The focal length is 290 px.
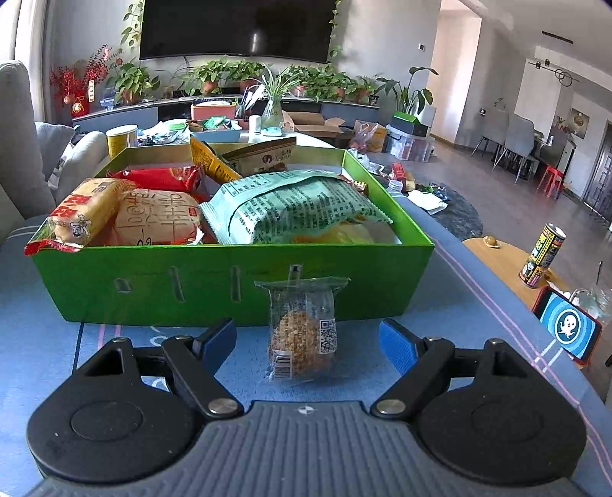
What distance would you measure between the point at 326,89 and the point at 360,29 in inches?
29.97

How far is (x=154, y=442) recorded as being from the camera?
0.040 metres

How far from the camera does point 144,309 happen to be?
0.492 ft

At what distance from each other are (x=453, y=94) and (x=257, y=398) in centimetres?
411.3

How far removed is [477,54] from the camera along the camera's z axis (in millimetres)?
2502

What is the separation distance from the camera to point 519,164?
287.1 centimetres

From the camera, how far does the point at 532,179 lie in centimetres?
316.6

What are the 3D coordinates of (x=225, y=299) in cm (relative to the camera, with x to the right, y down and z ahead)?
(-4.5, 2.5, 15.7)

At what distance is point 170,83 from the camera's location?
5.248ft

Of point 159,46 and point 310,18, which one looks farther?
point 310,18

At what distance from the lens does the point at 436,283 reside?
0.232 meters

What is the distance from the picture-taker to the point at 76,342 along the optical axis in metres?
0.135

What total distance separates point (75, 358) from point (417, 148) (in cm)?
259.8

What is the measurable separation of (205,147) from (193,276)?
134mm

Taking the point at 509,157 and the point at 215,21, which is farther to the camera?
the point at 509,157

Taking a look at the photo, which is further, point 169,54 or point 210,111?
point 169,54

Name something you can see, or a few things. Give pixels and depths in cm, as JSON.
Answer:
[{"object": "blue cloth-covered bench", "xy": [440, 306], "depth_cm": 21.0}]

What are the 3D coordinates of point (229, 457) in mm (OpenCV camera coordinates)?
(-14, 37, 42)
